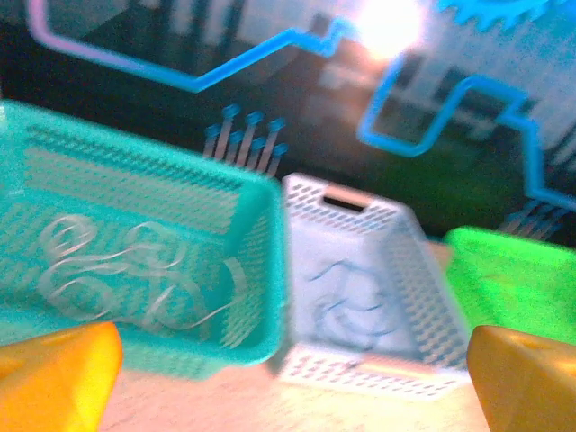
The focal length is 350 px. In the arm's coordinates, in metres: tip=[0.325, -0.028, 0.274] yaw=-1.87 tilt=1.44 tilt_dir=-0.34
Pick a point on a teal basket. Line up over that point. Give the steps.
Teal basket: at (137, 233)
Going straight down, the gripper lands: below the picture
Offset right in the picture ≈ -0.119 m
Offset up in the picture ≈ 0.287 m
Picture right, in the arm's axes = (cos(yaw), sin(yaw)) = (cos(-1.87), sin(-1.87)) = (-0.295, -0.956)
Picture up, in the arm's axes = (-sin(yaw), cos(yaw)) = (0.956, -0.295)
Move = offset right * picture right + offset up * picture up = -0.119 * (-0.295, -0.956) + 0.287 * (0.956, -0.295) = (0.309, 0.029) m
New position = tip + move = (0.325, -0.028) + (0.309, 0.029) = (0.634, 0.001) m
Distance to move = sqrt(0.309^2 + 0.029^2) = 0.310 m
Lined up already (within 0.02 m)? 0.310 >= 0.02, so no
